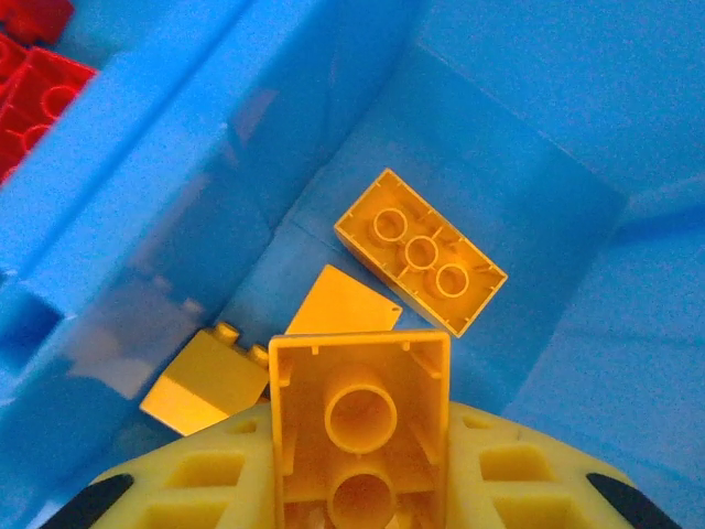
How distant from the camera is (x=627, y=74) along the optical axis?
0.477 ft

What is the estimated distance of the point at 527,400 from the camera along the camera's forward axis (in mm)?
178

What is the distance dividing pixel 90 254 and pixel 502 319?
0.165 metres

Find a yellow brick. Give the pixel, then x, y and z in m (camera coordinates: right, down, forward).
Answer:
(360, 430), at (0.001, 0.030, 0.079)

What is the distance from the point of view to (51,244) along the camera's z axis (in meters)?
0.069

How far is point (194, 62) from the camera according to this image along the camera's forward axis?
0.074 metres

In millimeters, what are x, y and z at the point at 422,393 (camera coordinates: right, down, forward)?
(13, 24, 81)

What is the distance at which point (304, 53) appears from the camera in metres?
0.089

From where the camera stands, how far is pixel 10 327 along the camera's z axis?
0.068 m

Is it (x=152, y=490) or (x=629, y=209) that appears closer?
(x=152, y=490)

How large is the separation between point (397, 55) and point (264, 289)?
11.2cm

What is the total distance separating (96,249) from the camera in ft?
0.228

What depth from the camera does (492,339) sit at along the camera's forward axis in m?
0.189

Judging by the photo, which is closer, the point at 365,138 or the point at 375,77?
the point at 375,77

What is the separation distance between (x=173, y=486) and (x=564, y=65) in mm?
177

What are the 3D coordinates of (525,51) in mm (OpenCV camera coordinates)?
(66, -82, 164)

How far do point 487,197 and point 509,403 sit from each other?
9.1 cm

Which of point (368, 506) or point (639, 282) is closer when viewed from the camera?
point (368, 506)

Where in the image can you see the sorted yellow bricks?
(419,251)
